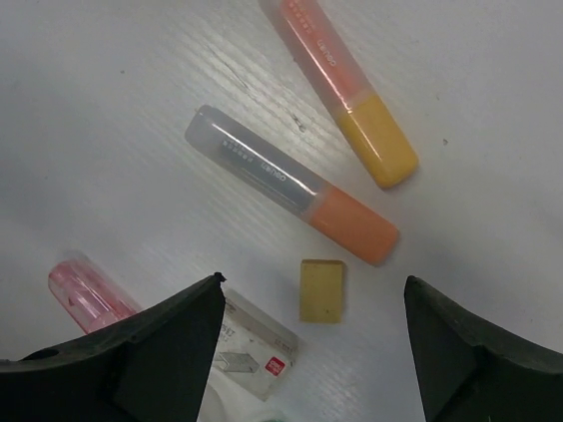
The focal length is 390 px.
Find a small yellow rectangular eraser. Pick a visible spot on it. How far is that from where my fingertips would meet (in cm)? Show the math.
Where the fingertips would meet: pixel (312, 287), depth ≈ 14.9 cm
Small yellow rectangular eraser: pixel (321, 289), depth ≈ 20.3 cm
Ahead = object depth - fingertip depth = 20.3 - 14.9 = 5.4 cm
Right of the fingertips ≈ 0.3 cm
Down from the fingertips ≈ 0.8 cm
Distance = √(ahead² + right² + down²) = √(5.4² + 0.3² + 0.8²) = 5.5 cm
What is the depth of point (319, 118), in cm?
20.2
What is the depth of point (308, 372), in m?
0.223
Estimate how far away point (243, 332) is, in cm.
20.5
